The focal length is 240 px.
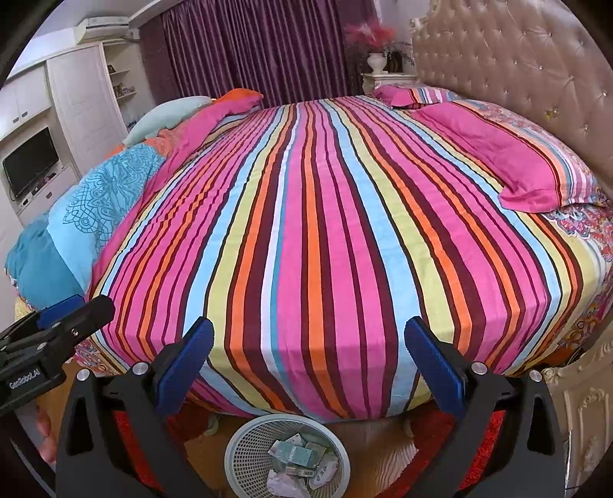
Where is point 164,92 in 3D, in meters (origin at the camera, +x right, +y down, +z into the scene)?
(-1.867, -2.044, 2.035)

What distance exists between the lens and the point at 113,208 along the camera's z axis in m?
0.46

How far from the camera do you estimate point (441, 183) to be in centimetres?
39.9

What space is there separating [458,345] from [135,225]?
74.0 cm

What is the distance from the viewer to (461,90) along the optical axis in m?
0.81

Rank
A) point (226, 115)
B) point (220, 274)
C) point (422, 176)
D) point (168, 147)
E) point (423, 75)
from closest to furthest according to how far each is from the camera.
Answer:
point (220, 274) → point (422, 176) → point (168, 147) → point (226, 115) → point (423, 75)

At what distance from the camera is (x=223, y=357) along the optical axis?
0.844 ft

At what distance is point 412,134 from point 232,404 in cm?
83.9

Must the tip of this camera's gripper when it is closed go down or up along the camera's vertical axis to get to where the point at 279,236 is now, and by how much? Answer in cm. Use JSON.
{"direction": "up", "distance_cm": 6.1}

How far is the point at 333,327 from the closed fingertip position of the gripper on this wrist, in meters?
0.13

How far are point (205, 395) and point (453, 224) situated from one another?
20.22 inches

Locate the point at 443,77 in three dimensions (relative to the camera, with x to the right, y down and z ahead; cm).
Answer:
(77.5, -102.8, 92.0)

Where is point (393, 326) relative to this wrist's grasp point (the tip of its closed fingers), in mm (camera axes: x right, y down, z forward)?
(89, 44, 106)

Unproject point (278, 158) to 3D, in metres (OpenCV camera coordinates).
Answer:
(-0.086, -0.255, 0.595)

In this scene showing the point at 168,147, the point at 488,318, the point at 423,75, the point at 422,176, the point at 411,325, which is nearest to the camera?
the point at 411,325

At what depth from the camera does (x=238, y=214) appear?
431mm

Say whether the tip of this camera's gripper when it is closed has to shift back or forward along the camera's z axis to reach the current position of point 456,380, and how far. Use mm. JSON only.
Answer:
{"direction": "back", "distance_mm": 69}

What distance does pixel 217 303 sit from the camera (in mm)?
290

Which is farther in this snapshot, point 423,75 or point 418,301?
point 423,75

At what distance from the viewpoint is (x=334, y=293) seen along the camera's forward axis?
272mm

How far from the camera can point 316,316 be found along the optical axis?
0.846 ft

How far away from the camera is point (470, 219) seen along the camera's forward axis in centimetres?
31.7

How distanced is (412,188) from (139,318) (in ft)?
1.74

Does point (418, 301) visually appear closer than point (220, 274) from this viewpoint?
Yes

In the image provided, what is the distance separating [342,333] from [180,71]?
332.6 cm

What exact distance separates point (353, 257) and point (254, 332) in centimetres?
15.7

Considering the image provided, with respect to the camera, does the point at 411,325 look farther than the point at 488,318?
No
